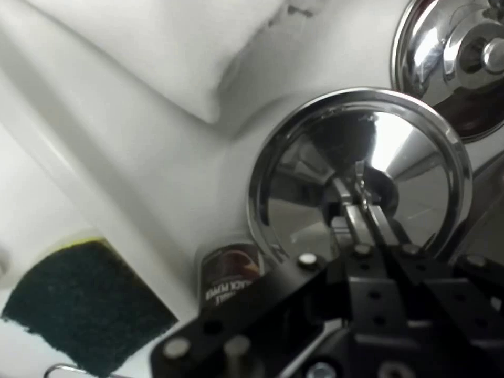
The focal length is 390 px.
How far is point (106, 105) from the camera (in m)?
0.171
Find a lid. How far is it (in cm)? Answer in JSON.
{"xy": [366, 133], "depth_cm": 17.3}
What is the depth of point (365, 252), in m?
0.126
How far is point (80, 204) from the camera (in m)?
0.166
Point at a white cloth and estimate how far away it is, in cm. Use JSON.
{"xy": [175, 40], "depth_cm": 14.7}
